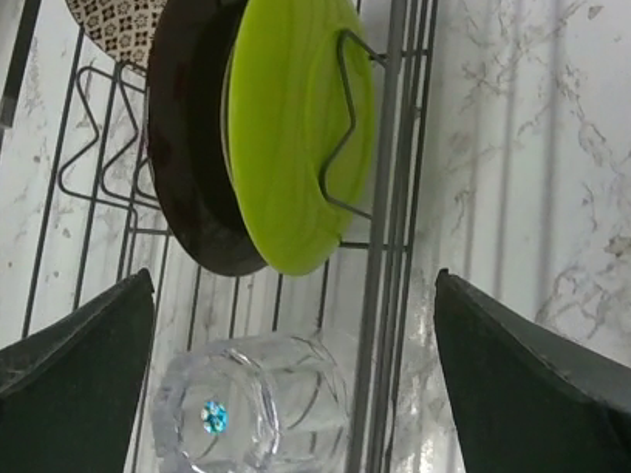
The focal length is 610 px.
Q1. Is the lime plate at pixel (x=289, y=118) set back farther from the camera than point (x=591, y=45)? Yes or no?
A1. No

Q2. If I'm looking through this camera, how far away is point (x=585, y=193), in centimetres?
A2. About 29.7 centimetres

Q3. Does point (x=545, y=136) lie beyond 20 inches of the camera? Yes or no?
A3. No

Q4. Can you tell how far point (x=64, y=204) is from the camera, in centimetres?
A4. About 49.1 centimetres

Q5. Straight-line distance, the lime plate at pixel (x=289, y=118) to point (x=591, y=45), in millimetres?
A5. About 172 millimetres

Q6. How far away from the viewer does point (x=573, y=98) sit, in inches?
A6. About 12.0 inches

